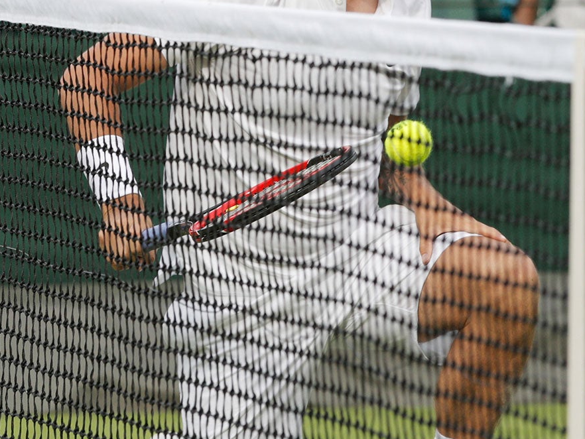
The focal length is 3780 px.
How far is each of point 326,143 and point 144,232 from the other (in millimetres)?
475

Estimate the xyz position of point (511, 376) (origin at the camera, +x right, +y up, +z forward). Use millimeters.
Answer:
(463, -333, 7994)

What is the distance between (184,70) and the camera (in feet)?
26.2

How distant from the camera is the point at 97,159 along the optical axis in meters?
7.97

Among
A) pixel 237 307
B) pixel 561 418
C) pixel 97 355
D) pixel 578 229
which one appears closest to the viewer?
pixel 578 229

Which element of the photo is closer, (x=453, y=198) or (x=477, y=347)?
(x=477, y=347)

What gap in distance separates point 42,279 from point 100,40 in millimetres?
802

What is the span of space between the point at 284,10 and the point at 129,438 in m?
4.47

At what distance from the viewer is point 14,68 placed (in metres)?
8.74

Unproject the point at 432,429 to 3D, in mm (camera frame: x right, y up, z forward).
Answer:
(425, -636, 11468)

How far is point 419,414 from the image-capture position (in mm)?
11093

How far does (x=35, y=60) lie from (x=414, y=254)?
925 mm

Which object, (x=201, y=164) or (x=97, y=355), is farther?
(x=97, y=355)

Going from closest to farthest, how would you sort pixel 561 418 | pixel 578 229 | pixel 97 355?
1. pixel 578 229
2. pixel 97 355
3. pixel 561 418

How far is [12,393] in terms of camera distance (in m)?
10.2

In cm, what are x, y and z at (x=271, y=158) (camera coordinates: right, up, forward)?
(-5, 13, 839)

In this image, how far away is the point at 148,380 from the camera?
514 inches

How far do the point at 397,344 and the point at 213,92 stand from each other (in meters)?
2.25

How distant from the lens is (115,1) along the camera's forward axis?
7.46 metres

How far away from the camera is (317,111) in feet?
25.1

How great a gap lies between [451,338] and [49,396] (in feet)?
4.48

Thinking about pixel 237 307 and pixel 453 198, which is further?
pixel 453 198

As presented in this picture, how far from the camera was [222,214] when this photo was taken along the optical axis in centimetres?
796
